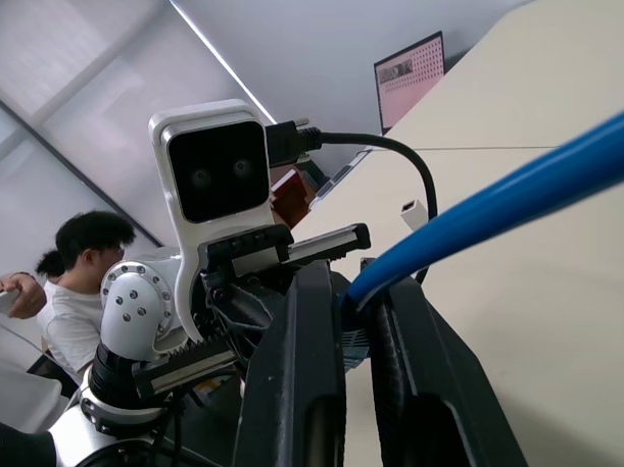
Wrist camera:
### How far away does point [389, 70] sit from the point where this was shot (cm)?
118.8 cm

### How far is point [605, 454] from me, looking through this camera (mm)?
182 mm

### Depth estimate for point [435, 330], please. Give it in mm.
68 mm

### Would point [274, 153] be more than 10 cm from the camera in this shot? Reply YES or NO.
YES

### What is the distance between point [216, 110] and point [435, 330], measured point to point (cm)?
13.0 cm

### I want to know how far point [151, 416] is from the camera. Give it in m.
0.286 m

